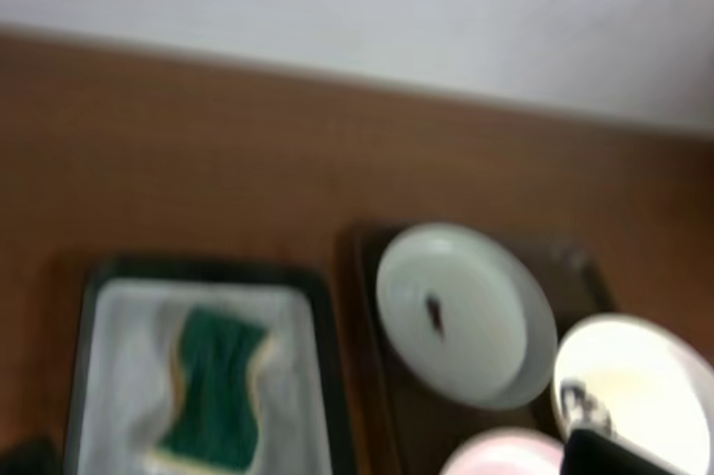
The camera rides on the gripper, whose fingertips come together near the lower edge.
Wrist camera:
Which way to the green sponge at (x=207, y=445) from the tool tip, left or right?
left
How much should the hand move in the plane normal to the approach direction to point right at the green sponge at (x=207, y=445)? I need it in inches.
left by 2.8, down by 6.9
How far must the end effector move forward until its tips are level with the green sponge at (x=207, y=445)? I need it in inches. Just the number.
7.1
